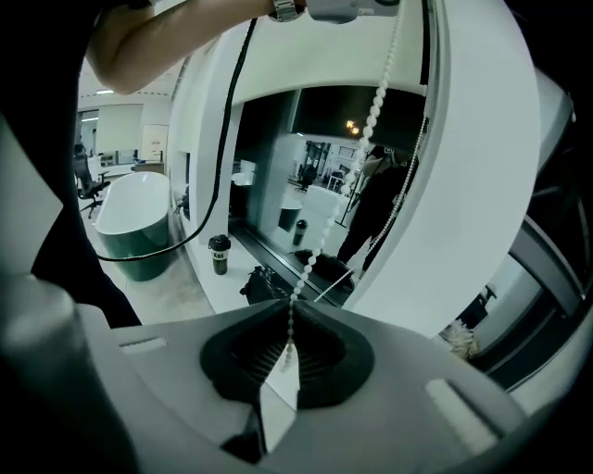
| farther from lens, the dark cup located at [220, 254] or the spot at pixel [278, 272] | the spot at pixel [278, 272] |
